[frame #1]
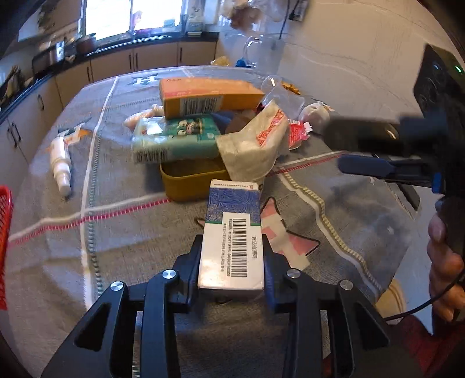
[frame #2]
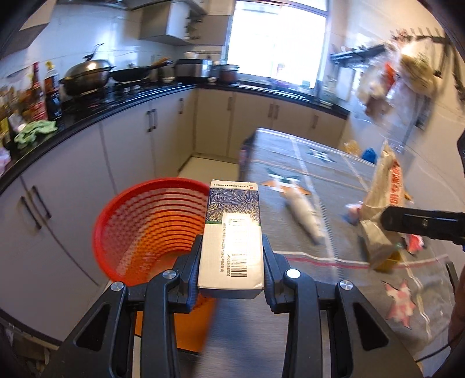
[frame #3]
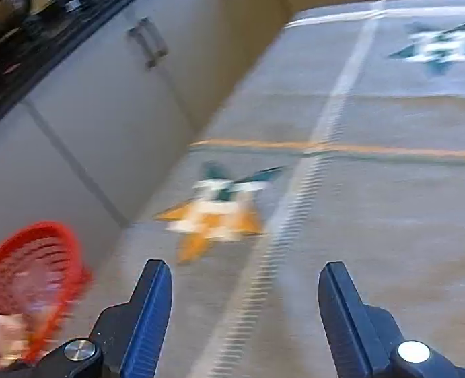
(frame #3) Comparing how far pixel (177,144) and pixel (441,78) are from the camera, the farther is pixel (177,144).
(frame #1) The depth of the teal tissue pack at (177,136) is 135 millimetres.
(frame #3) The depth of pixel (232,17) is 1381 millimetres.
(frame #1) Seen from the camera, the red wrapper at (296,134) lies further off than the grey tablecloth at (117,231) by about 119 millimetres.
